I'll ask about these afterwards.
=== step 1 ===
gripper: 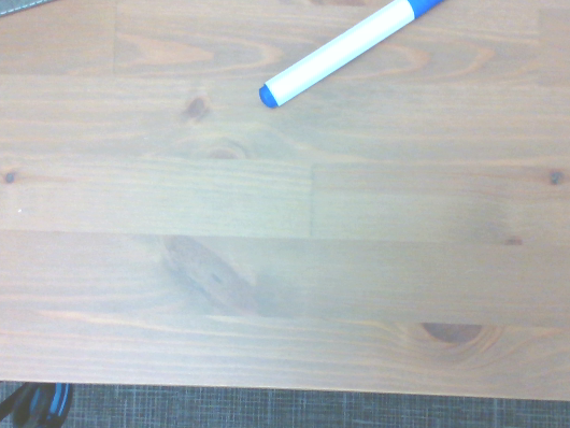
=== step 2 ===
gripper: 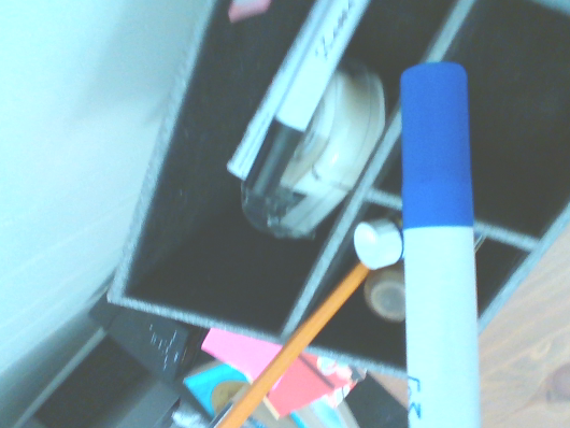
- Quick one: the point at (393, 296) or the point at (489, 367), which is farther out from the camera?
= point at (489, 367)
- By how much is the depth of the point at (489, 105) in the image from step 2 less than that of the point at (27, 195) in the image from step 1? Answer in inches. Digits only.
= 3.2
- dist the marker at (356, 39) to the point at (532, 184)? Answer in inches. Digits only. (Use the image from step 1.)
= 5.1
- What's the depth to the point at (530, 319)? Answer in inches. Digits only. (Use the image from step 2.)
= 13.3
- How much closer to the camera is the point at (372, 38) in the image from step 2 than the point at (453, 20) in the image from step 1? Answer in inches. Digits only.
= 2.7
